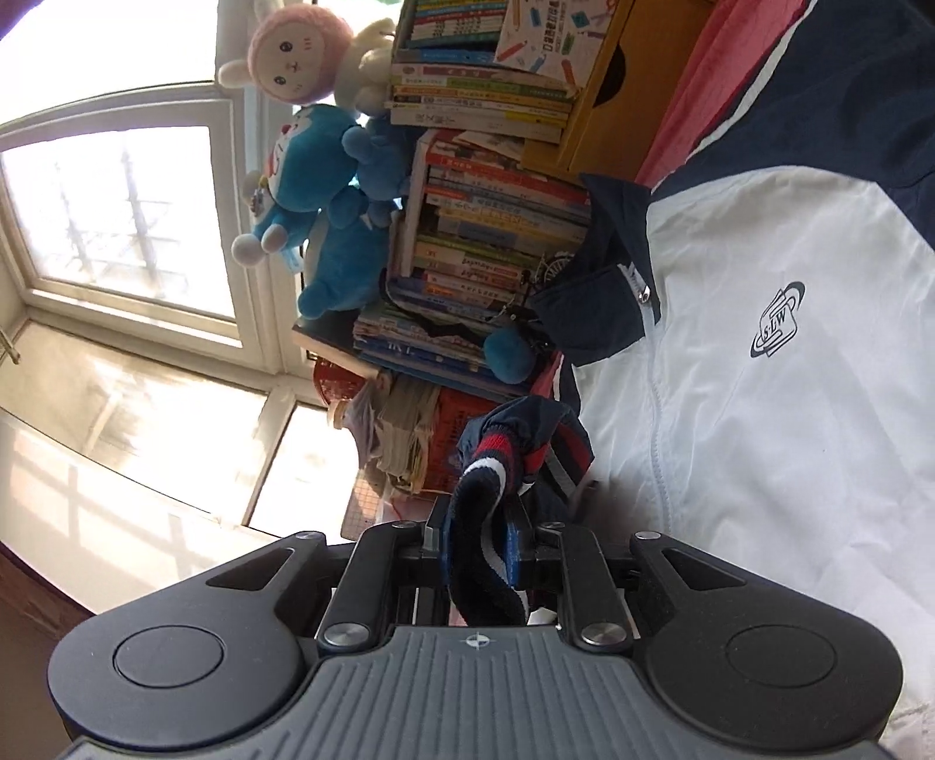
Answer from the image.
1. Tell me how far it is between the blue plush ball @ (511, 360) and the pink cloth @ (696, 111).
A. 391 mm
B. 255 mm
A
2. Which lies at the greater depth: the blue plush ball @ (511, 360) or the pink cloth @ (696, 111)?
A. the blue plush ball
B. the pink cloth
A
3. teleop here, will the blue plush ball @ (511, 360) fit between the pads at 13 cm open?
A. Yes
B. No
A
